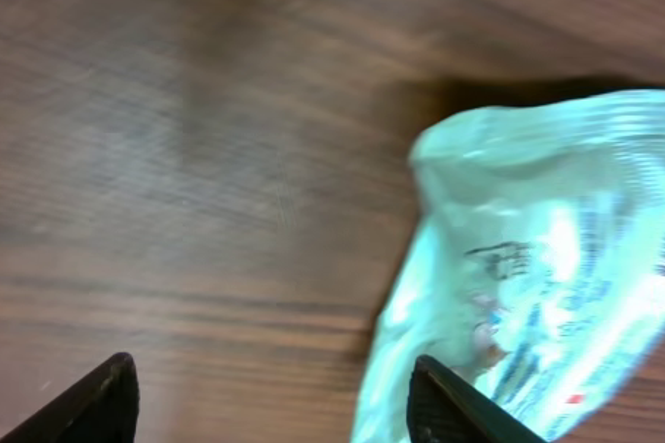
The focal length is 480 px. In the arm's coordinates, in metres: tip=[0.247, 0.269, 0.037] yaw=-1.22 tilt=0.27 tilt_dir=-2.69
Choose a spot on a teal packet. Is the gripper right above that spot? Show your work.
Teal packet: pixel (579, 231)
Going straight down, the gripper lands at: (268, 233)
Offset right in the image ≈ 0.065 m
Offset up in the image ≈ 0.021 m
Image right, in the arm's axes = (cos(yaw), sin(yaw)) = (cos(-1.22), sin(-1.22)) = (0.344, -0.939)
Image up, in the arm's axes = (-sin(yaw), cos(yaw)) = (0.939, 0.344)
Move = offset right * image right + offset up * image up = 0.065 * (0.344, -0.939) + 0.021 * (0.939, 0.344) = (0.042, -0.054) m
New position = tip + move = (0.247, 0.269) + (0.042, -0.054) = (0.289, 0.215) m
Distance to move = sqrt(0.042^2 + (-0.054)^2) = 0.068 m
Lined up (within 0.02 m)? 0.068 >= 0.02, so no
